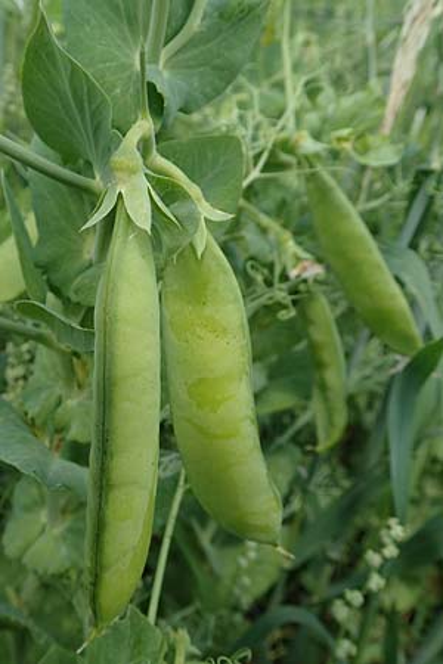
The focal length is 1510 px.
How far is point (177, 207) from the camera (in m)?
0.286
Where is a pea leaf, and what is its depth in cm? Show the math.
Pixel: (65, 101)
Edge pixels: (33, 33), (99, 171)
Size in pixels = √((99 − 33)² + (171 − 33)²) = 153 px
Actual size ≈ 3.1 cm
Distance from the camera = focal length × actual size ÷ size in pixels = 1510 × 3.1 ÷ 153 = 30.6 cm
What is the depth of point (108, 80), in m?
0.326
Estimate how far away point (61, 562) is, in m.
0.357
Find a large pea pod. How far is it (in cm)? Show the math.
Pixel: (123, 421)
Edge pixels: (108, 621), (120, 202)
Size in pixels = √((120 − 108)² + (621 − 202)²) = 419 px
Actual size ≈ 7.4 cm
Distance from the camera = focal length × actual size ÷ size in pixels = 1510 × 7.4 ÷ 419 = 26.7 cm
